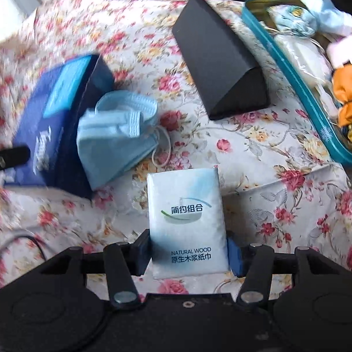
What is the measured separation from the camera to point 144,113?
0.185 meters

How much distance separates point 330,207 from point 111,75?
266 mm

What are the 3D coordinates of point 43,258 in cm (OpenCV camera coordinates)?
(-14.8, 8.8, 19.3)

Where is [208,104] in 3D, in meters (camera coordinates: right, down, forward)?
(0.029, -0.063, 0.184)

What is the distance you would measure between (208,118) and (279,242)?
128mm

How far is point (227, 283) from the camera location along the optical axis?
0.150 m

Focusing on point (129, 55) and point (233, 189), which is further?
point (129, 55)

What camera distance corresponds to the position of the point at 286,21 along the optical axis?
0.644 feet

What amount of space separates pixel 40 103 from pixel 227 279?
9.45 inches

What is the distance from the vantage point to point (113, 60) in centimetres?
26.0

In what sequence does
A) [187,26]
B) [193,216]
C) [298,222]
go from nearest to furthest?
1. [193,216]
2. [298,222]
3. [187,26]

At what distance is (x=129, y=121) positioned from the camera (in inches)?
6.39

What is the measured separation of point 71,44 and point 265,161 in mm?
381

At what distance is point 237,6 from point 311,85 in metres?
0.193

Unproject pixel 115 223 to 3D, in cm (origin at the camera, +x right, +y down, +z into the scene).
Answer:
(-5.4, 4.2, 18.6)

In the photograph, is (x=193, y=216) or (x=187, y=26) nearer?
(x=193, y=216)

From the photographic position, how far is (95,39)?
29.4 centimetres

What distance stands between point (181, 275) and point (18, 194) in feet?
0.782

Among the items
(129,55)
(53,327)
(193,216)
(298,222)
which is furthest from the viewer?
(129,55)

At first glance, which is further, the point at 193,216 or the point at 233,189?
the point at 233,189

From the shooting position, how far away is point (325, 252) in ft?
0.463

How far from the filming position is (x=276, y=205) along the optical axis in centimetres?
16.1

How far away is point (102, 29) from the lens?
0.301 meters
